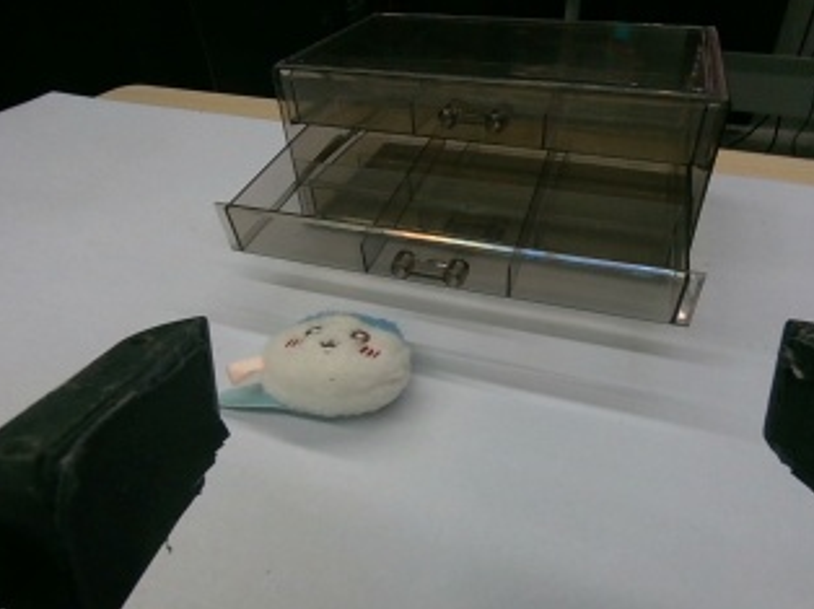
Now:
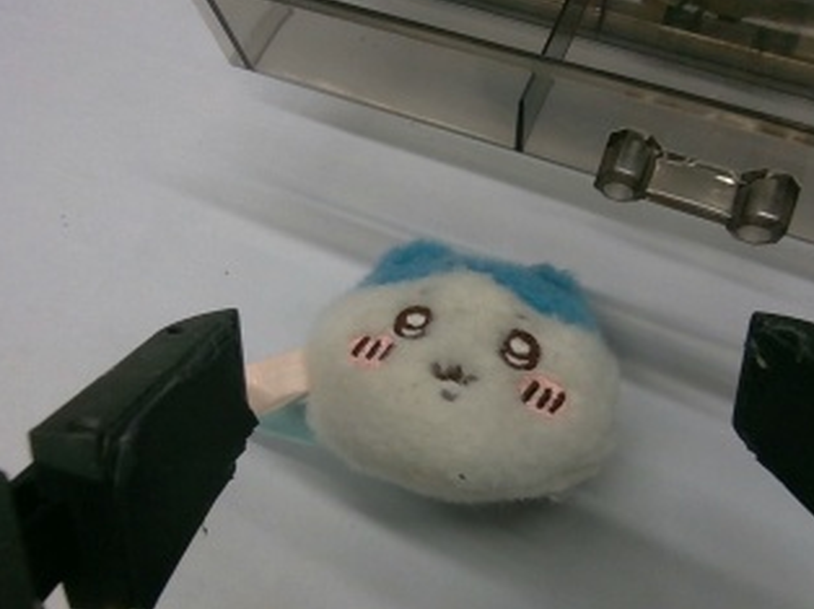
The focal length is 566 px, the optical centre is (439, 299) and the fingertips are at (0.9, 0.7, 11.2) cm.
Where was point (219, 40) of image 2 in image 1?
[228, 237]
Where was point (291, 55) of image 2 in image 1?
[264, 240]
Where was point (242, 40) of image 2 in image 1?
[241, 235]
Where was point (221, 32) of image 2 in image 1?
[231, 232]
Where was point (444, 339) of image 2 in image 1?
[326, 333]
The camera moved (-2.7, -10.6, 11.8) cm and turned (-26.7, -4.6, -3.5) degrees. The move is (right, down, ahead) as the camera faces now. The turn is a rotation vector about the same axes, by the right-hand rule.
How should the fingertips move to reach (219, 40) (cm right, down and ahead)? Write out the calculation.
In image 1: (228, 237)
Lens distortion: small
Without the rotation = (228, 237) rotated by (26.7, 4.6, 3.5) degrees = (259, -76)
Disparity in y = -76 - 40 = -116 px
Pixels from centre = -76 - 299 = -375 px
Depth = (focal length · move down - pixels from centre · move ahead) / disparity = (566 · (-10.6) - (-375) · 11.8) / (-116) = (-5999.6 - (-4425)) / (-116) = -1574.6 / (-116) = 13.6 cm
Right of the camera = (x - centre x) · depth / focal length = (219 - 439) · 13.6 / 566 = -5.3 cm
Down from the camera = (y - centre y) · depth / focal length = (40 - 299) · 13.6 / 566 = -6.2 cm
From the fingertips = (right, down, depth) - fingertips = (-5.3, -6.2, 13.6) - (0.9, 0.7, 11.2) = (-6.2, -6.9, 2.4) cm
Between the fingers? no
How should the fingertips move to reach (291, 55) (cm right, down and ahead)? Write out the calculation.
In image 1: (264, 240)
Lens distortion: small
Without the rotation = (264, 240) rotated by (26.7, 4.6, 3.5) degrees = (300, -70)
Disparity in y = -70 - 55 = -125 px
Pixels from centre = -70 - 299 = -369 px
Depth = (focal length · move down - pixels from centre · move ahead) / disparity = (566 · (-10.6) - (-369) · 11.8) / (-125) = (-5999.6 - (-4354.2)) / (-125) = -1645.4 / (-125) = 13.2 cm
Right of the camera = (x - centre x) · depth / focal length = (291 - 439) · 13.2 / 566 = -3.5 cm
Down from the camera = (y - centre y) · depth / focal length = (55 - 299) · 13.2 / 566 = -5.7 cm
From the fingertips = (right, down, depth) - fingertips = (-3.5, -5.7, 13.2) - (0.9, 0.7, 11.2) = (-4.4, -6.4, 2.0) cm
Between the fingers? no
